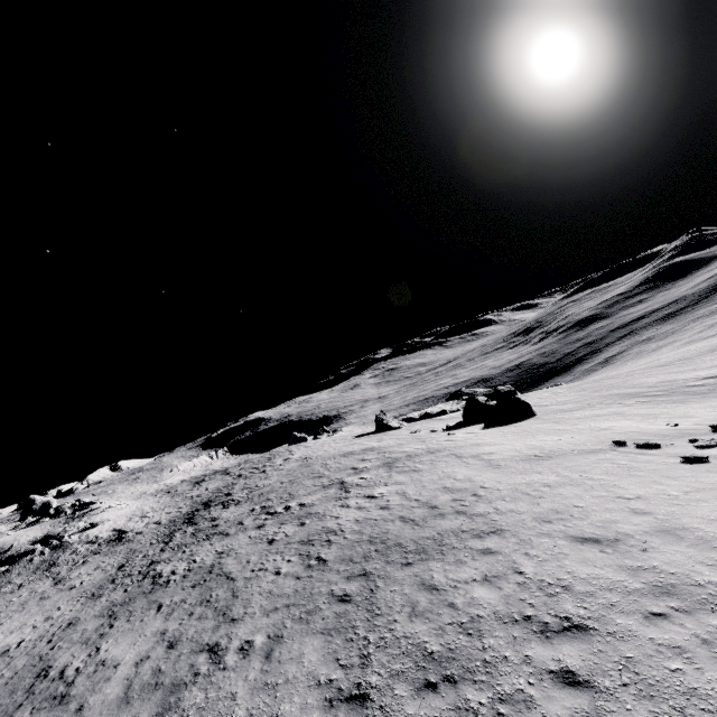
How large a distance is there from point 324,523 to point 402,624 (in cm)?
833

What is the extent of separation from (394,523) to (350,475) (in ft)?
30.7

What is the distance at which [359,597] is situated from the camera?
379 inches

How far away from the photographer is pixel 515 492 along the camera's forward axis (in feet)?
42.2

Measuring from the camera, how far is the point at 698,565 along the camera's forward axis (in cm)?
707

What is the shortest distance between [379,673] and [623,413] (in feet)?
84.9

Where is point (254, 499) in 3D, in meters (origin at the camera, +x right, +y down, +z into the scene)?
(-7.47, 10.14, 25.86)

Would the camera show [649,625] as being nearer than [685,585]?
Yes

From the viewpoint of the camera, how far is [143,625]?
1284 centimetres

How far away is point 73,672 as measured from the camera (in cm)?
1145

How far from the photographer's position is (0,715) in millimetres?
10625

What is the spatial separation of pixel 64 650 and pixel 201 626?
278 inches

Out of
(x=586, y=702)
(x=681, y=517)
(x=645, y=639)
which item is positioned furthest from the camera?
(x=681, y=517)

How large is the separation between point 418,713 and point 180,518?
98.4 feet

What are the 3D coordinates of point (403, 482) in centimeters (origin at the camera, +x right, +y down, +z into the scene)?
(227, 620, 1797)

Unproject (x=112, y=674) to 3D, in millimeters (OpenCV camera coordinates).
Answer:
(-7138, 9187, 10406)

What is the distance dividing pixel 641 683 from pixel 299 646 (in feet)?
22.2

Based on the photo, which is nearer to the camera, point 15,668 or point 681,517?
point 681,517

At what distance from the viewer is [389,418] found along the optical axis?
145ft

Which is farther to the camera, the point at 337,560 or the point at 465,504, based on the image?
the point at 465,504

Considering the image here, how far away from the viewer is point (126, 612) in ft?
48.4

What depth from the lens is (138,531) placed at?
104 ft

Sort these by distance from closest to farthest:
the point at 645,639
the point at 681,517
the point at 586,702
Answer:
1. the point at 586,702
2. the point at 645,639
3. the point at 681,517
